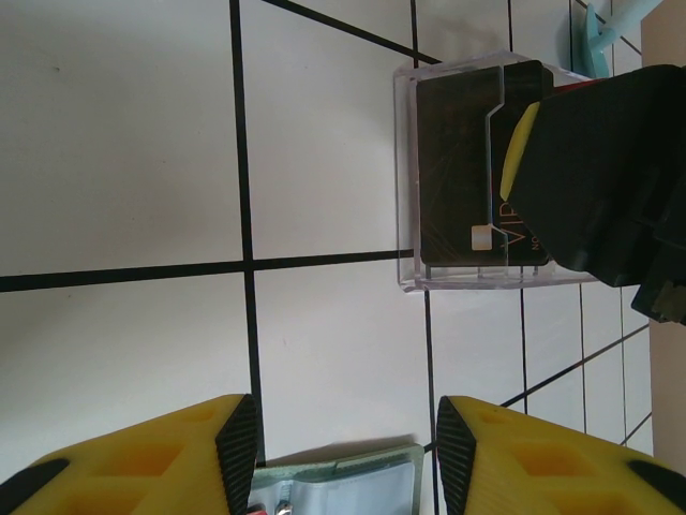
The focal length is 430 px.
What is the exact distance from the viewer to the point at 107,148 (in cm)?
12.3

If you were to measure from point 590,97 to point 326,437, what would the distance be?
154mm

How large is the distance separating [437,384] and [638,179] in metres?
0.139

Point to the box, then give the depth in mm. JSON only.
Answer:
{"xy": [405, 161], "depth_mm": 207}

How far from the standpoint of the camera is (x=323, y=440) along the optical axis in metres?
0.173

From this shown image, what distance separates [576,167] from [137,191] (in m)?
0.135

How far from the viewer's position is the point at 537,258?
170 millimetres

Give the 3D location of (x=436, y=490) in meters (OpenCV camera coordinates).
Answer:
(0.050, 0.121, 0.221)

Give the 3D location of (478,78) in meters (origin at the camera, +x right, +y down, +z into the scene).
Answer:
(0.060, -0.079, 0.185)

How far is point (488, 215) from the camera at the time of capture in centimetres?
17.9

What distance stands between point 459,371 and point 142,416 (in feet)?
0.544

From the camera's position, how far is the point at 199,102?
0.462 ft

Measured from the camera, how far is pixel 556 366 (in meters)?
0.315

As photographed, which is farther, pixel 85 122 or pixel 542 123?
pixel 542 123

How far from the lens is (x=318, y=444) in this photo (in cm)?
17.2

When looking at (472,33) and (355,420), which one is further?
(472,33)

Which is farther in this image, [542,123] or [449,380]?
[449,380]

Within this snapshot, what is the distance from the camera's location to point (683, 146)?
0.116 m
